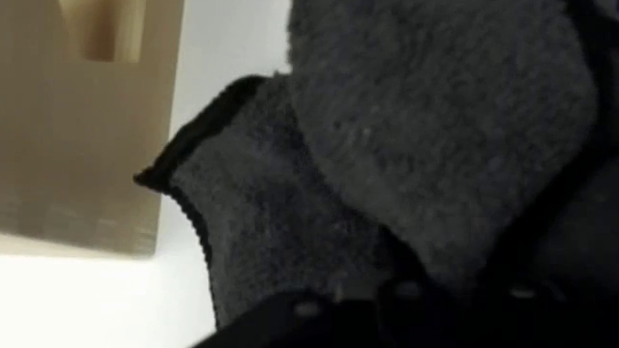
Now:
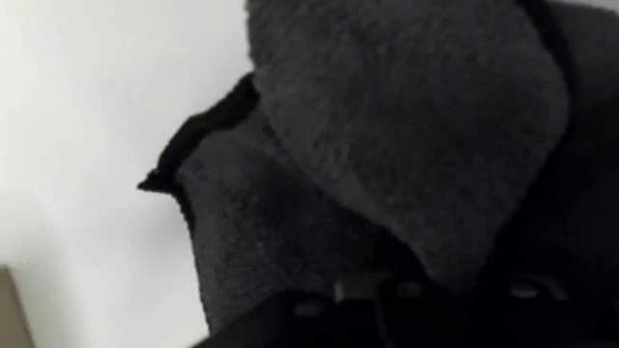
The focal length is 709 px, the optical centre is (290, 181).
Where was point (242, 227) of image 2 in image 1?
moved
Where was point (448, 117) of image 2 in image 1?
moved
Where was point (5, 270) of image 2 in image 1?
out of view
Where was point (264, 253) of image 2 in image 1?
moved
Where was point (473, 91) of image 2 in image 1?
moved
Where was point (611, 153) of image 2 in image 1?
moved
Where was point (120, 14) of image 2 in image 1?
out of view
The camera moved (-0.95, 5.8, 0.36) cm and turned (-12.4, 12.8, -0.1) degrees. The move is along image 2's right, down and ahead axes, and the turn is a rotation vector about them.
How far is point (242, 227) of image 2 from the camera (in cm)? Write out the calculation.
In image 1: it moved, so can't triangulate
Depth by eye ≈ 15.5 cm
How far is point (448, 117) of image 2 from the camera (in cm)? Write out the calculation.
In image 1: it moved, so can't triangulate
Depth by eye ≈ 13.5 cm
